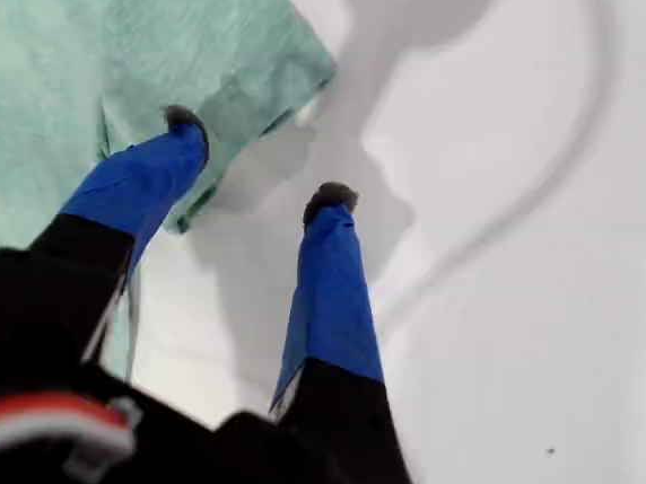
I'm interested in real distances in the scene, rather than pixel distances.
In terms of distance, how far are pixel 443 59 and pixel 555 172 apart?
0.058 m

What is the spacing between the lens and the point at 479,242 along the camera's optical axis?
0.224 meters

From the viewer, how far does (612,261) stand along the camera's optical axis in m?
0.210

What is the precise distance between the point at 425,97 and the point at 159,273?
0.165 metres

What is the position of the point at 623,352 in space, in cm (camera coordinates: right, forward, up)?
(11.7, 22.1, -4.3)

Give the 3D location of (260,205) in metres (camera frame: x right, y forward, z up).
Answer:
(-0.029, 0.254, 0.017)

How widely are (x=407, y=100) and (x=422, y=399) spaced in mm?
133

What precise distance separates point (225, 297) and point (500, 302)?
13.5cm

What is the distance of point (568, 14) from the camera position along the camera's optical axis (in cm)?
18.3

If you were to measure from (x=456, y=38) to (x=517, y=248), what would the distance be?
0.083m

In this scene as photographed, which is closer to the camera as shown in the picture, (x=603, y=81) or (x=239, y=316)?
(x=603, y=81)

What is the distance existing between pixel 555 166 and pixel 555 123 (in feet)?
0.051

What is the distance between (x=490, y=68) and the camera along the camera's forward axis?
7.82 inches

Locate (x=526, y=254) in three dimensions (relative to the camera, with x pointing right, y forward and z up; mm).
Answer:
(80, 220, -5)

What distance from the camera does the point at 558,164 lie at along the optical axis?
0.205m

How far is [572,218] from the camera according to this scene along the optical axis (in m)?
0.210

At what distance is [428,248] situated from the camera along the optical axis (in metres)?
0.231

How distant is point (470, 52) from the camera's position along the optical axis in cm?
19.8

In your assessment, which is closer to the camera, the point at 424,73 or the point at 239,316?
the point at 424,73

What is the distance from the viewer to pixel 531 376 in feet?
0.770

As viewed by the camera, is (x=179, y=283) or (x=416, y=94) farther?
(x=179, y=283)
